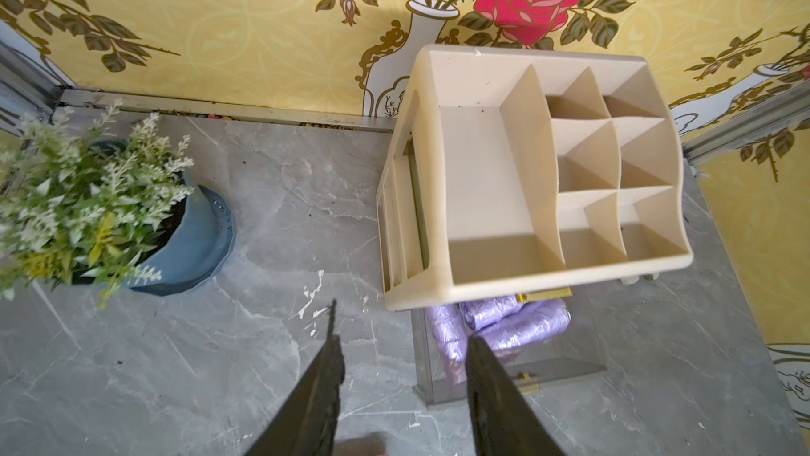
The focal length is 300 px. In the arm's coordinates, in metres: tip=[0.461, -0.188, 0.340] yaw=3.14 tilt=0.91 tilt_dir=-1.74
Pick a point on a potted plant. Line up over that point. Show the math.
Potted plant: at (103, 217)
Spot straight below the gripper: (347, 334)
Error right in the image ≈ -0.195 m
Error up in the image ≈ 0.078 m
Image right, in the arm's axes = (cos(yaw), sin(yaw)) = (cos(3.14), sin(3.14)) = (-1.000, 0.002)
Image up, in the arm's axes = (-sin(yaw), cos(yaw)) = (-0.002, -1.000)
Move = error right * image right + error up * image up = -0.195 * (-1.000, 0.002) + 0.078 * (-0.002, -1.000) = (0.195, -0.078) m
New position = tip + move = (0.461, -0.188) + (0.195, -0.078) = (0.656, -0.266) m
Distance to move = sqrt(0.195^2 + (-0.078)^2) = 0.210 m
Lined up before moving (within 0.02 m)? 0.210 >= 0.02, so no
